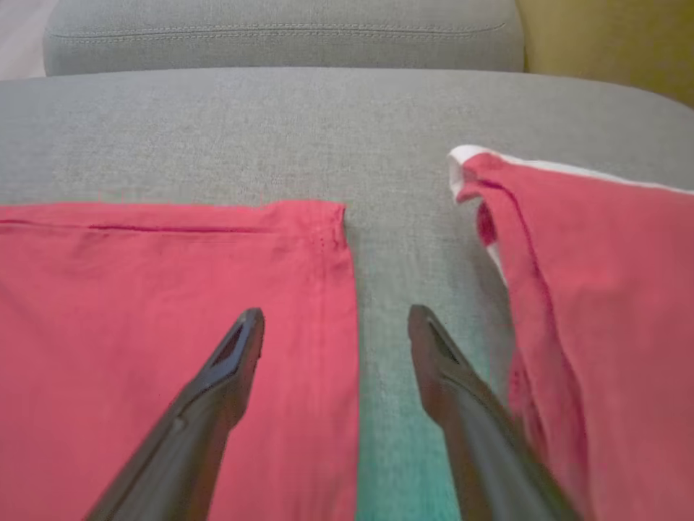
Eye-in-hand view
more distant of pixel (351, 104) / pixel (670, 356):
pixel (351, 104)
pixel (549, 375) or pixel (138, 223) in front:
pixel (549, 375)
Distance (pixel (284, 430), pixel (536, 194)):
10.6 cm
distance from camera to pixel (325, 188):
17.3 cm
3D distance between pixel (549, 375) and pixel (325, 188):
12.1 cm
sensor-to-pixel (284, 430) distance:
11.0 cm
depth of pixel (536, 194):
10.8 cm
